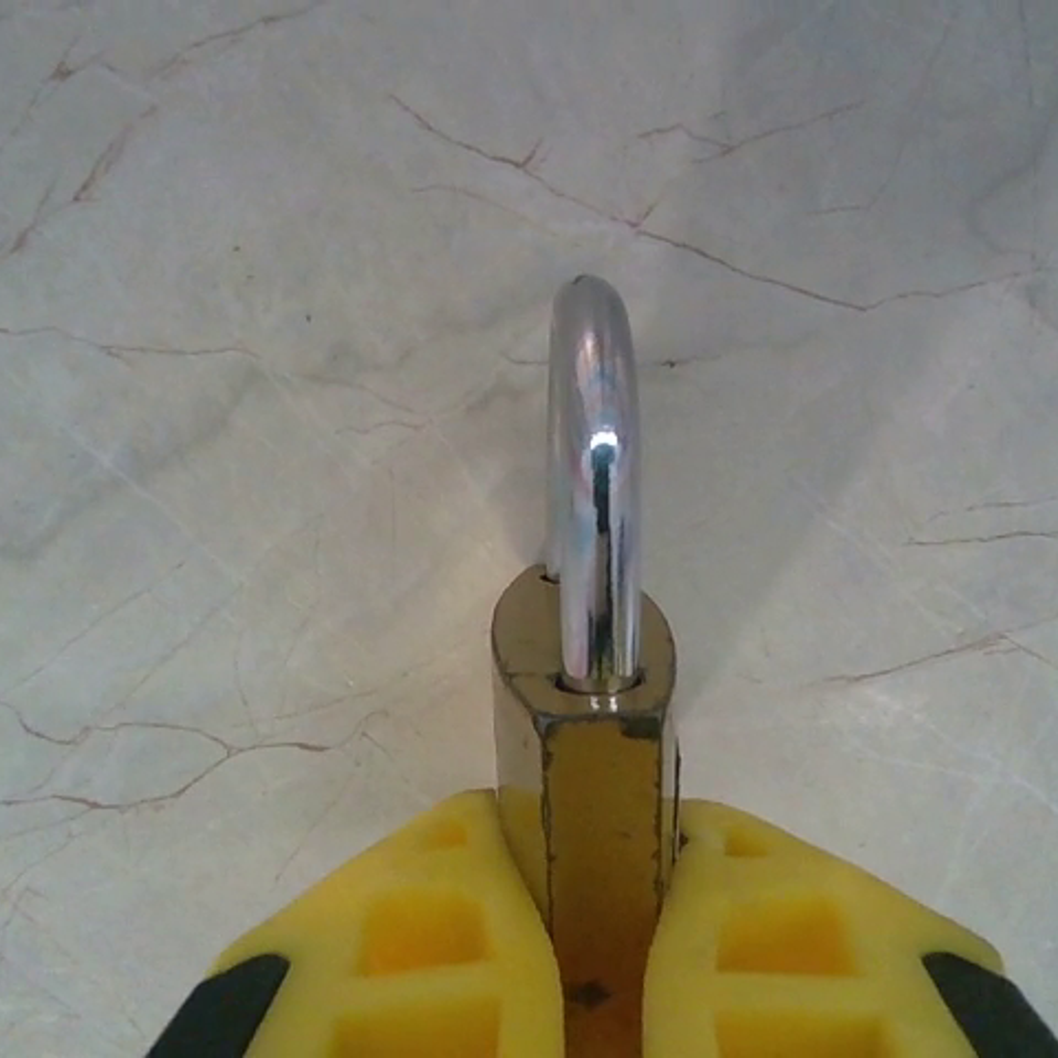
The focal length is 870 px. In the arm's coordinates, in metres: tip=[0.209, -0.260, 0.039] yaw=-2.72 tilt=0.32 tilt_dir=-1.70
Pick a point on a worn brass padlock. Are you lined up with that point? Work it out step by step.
Worn brass padlock: at (580, 644)
Going straight down, the gripper lands at: (571, 764)
Offset right in the picture ≈ -0.004 m
Offset up in the picture ≈ 0.028 m
Picture right, in the arm's axes = (cos(yaw), sin(yaw)) = (cos(-2.72), sin(-2.72)) = (-0.912, -0.409)
Picture up, in the arm's axes = (-sin(yaw), cos(yaw)) = (0.409, -0.912)
Move = offset right * picture right + offset up * picture up = -0.004 * (-0.912, -0.409) + 0.028 * (0.409, -0.912) = (0.015, -0.024) m
Target = tip + move = (0.209, -0.260) + (0.015, -0.024) = (0.224, -0.284) m
Length of the move = sqrt(0.015^2 + (-0.024)^2) = 0.028 m
Lined up (within 0.02 m)? 0.028 >= 0.02, so no
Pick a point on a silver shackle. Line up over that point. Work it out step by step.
Silver shackle: at (591, 534)
Going straight down, the gripper lands at: (571, 764)
Offset right in the picture ≈ -0.003 m
Offset up in the picture ≈ 0.038 m
Picture right, in the arm's axes = (cos(yaw), sin(yaw)) = (cos(-2.72), sin(-2.72)) = (-0.912, -0.409)
Picture up, in the arm's axes = (-sin(yaw), cos(yaw)) = (0.409, -0.912)
Move = offset right * picture right + offset up * picture up = -0.003 * (-0.912, -0.409) + 0.038 * (0.409, -0.912) = (0.018, -0.033) m
Target = tip + move = (0.209, -0.260) + (0.018, -0.033) = (0.227, -0.293) m
Length of the move = sqrt(0.018^2 + (-0.033)^2) = 0.038 m
Lined up already (within 0.02 m)? 0.038 >= 0.02, so no
